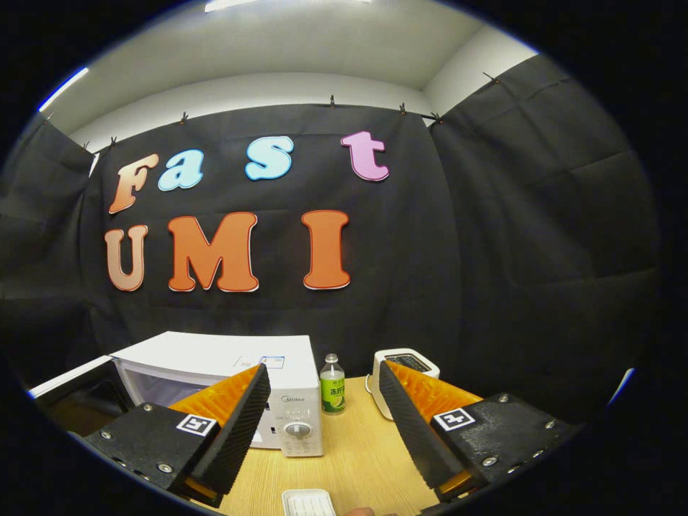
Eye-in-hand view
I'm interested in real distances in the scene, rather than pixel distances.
### Compute the norm of the vector from pixel [388, 135] to pixel [502, 233]. A rough figure will do.
The real-world distance between pixel [388, 135] and pixel [502, 233] is approximately 680mm.

### Along the viewing direction, how far away is pixel [190, 405]? A rough figure will do.
Measured from the camera, pixel [190, 405] is 71mm away.

### please estimate depth for pixel [324, 416]
A rough figure will do.
Pixel [324, 416] appears at a camera distance of 458mm.

### Distance of pixel [478, 125] from the lens? A rough figure will do.
Seen from the camera, pixel [478, 125] lies at a depth of 713mm.

### Which sits closer to the camera, pixel [388, 135] or pixel [502, 233], in this frame?
Of the two, pixel [388, 135] and pixel [502, 233], the one nearest the camera is pixel [502, 233].

### Distance, pixel [476, 232] to pixel [190, 405]? A rough figure will do.
The distance of pixel [476, 232] from pixel [190, 405] is about 996mm.

### At what distance from the camera does pixel [476, 232] appear? A rough figure will do.
Seen from the camera, pixel [476, 232] lies at a depth of 824mm.

### Find the distance between pixel [478, 125] and pixel [167, 358]. A rough figure will do.
As the crow flies, pixel [478, 125] to pixel [167, 358] is 1348mm.

